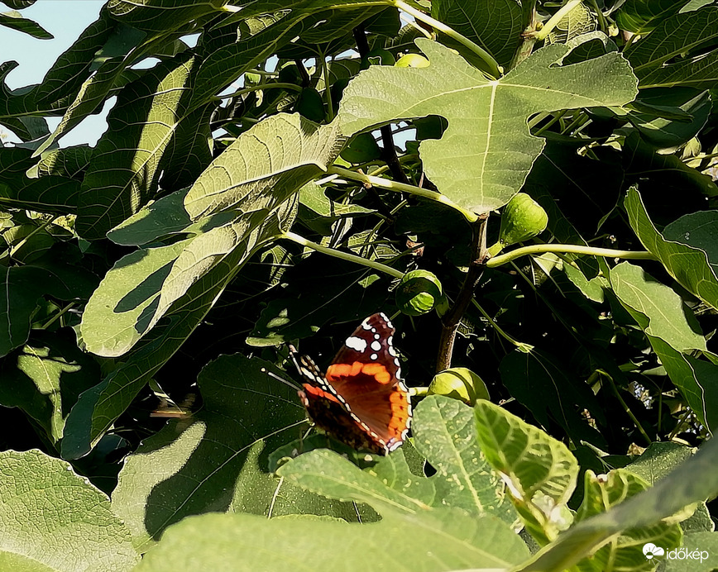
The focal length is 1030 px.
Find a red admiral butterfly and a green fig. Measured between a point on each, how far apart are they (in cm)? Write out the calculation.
Red admiral butterfly: at (360, 390), depth: about 36.9 cm
Green fig: at (519, 221), depth: about 39.3 cm
Difference in the image plane: about 8.7 cm
Depth difference = 39.3 - 36.9 = 2.4 cm
Distance = sqrt(difference in the image plane^2 + depth difference^2) = sqrt(8.7^2 + 2.4^2) = 9.0 cm
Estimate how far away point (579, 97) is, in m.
0.35
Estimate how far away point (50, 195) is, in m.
0.52
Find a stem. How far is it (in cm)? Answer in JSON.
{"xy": [569, 249], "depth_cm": 40.4}
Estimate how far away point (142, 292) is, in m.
0.37
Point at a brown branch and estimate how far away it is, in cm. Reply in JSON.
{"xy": [464, 294], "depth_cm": 41.1}
